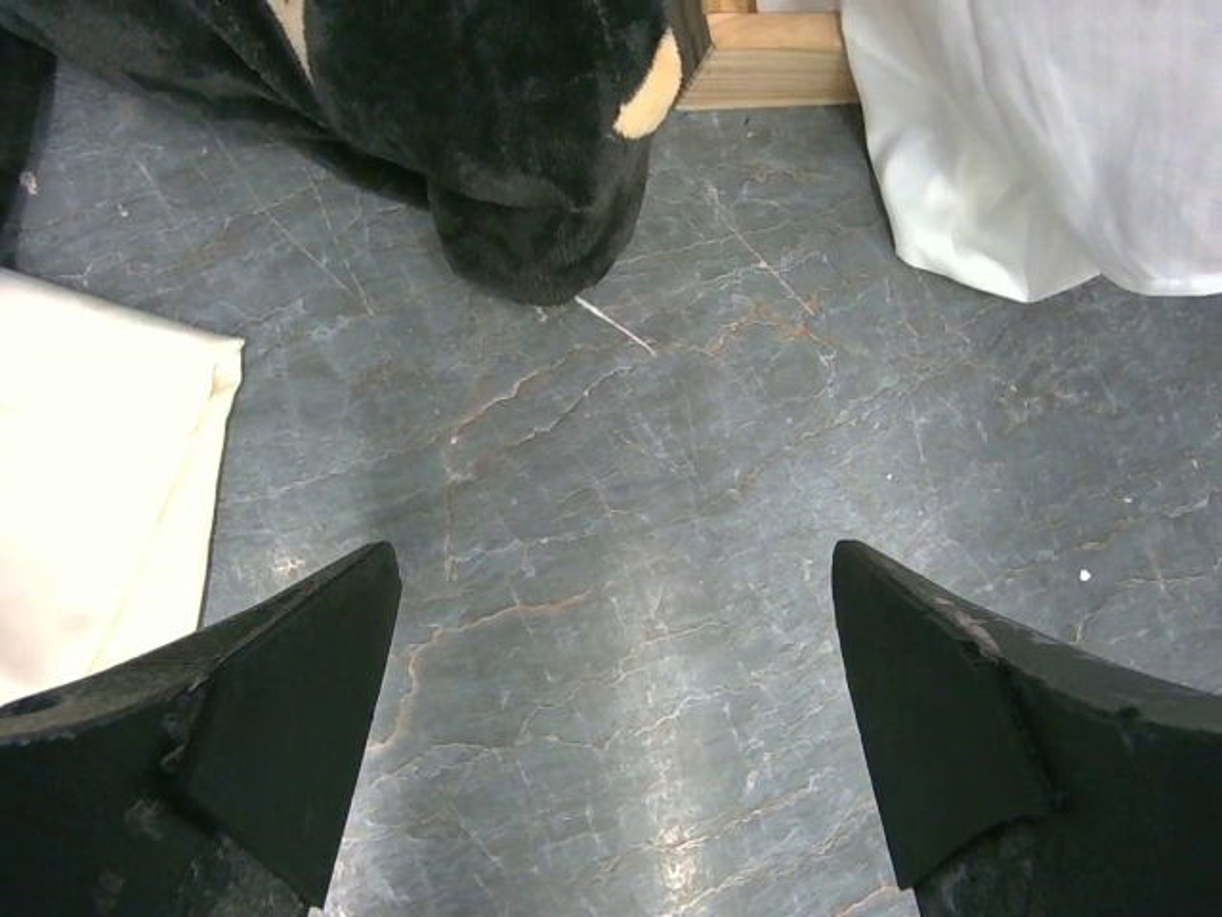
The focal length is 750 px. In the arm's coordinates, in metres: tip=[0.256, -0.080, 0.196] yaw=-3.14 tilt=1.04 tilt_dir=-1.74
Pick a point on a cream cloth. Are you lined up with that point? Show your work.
Cream cloth: pixel (117, 396)
Spot straight below the gripper: (500, 556)
Error right in the image ≈ -0.149 m
Error up in the image ≈ 0.061 m
Image right, in the arm's axes = (cos(yaw), sin(yaw)) = (cos(-3.14), sin(-3.14)) = (-1.000, -0.002)
Image up, in the arm's axes = (-sin(yaw), cos(yaw)) = (0.002, -1.000)
Move = error right × image right + error up × image up = -0.149 × (-1.000, -0.002) + 0.061 × (0.002, -1.000) = (0.149, -0.061) m
New position = tip + move = (0.256, -0.080) + (0.149, -0.061) = (0.405, -0.141) m
Length of the move = √(0.149² + (-0.061)²) = 0.161 m
Lined up (within 0.02 m)? 0.161 ≥ 0.02, so no
